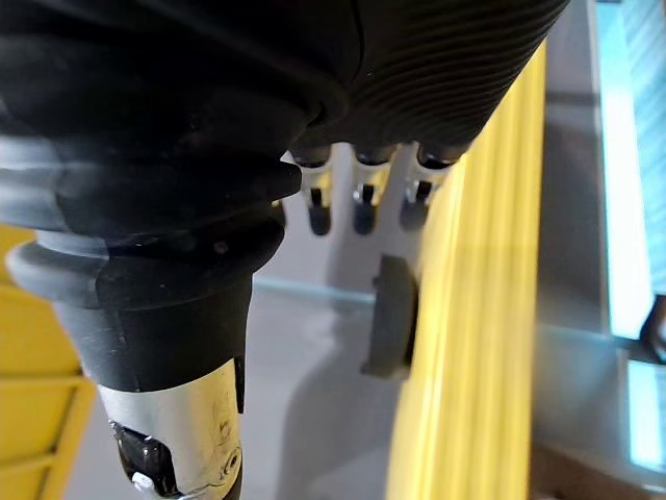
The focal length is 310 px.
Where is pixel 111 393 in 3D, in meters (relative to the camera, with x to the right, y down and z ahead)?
(-0.053, 0.032, 0.078)

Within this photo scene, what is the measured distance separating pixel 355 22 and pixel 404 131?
0.051 metres

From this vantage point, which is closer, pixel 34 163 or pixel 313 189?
pixel 34 163

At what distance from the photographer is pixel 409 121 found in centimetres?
9.6

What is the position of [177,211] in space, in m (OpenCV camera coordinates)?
(-0.025, -0.009, 0.053)

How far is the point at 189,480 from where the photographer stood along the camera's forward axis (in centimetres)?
8.8

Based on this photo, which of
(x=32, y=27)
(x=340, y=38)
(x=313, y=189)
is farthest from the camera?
(x=313, y=189)

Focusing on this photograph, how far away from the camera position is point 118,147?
0.154 feet

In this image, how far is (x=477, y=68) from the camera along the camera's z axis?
0.076 metres

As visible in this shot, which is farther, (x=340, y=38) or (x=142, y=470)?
(x=142, y=470)

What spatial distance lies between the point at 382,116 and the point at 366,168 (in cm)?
5.9

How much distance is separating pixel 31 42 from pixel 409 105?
8.0 cm

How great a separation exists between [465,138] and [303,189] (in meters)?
0.080

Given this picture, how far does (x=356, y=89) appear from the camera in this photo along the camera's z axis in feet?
0.257

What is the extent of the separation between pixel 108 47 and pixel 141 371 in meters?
0.065

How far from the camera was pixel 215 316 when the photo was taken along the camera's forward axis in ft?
0.248

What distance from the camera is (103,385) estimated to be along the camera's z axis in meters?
0.077

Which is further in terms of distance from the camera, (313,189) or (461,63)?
(313,189)

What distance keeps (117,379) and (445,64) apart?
10.7cm

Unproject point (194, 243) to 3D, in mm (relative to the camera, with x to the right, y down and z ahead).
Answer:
(-26, -4, 64)

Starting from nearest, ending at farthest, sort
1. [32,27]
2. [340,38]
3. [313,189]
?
[32,27] < [340,38] < [313,189]

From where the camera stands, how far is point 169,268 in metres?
0.061

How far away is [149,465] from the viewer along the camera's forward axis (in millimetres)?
84
